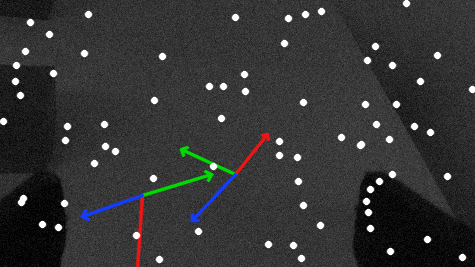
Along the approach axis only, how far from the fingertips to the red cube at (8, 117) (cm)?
16.2 cm
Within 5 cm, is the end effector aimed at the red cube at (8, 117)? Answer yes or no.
No
